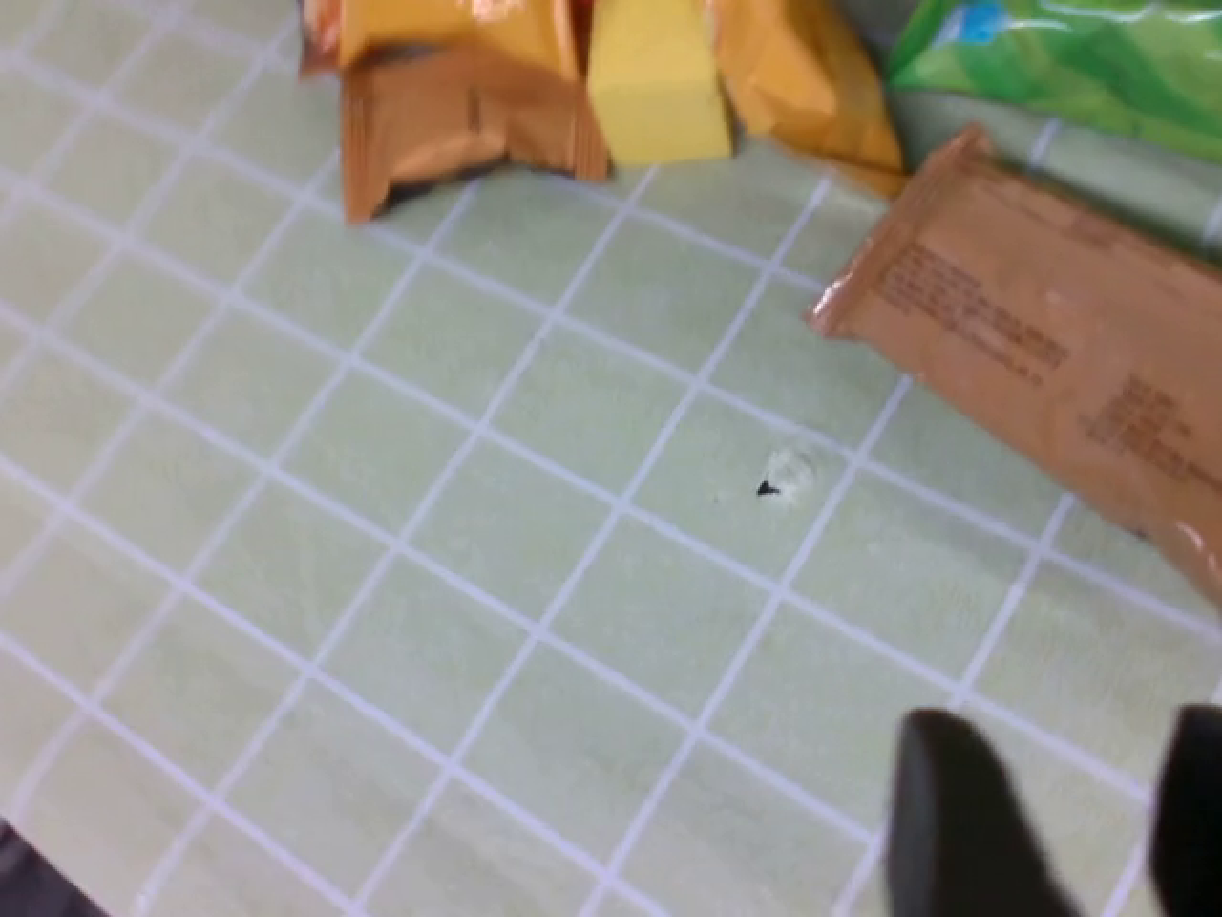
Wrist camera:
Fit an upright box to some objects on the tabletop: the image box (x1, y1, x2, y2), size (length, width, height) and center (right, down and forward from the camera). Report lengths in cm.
- brown snack bar: [342, 44, 609, 222], [8.0, 4.6, 2.5], [-4.3, -10.1, 34.7] cm

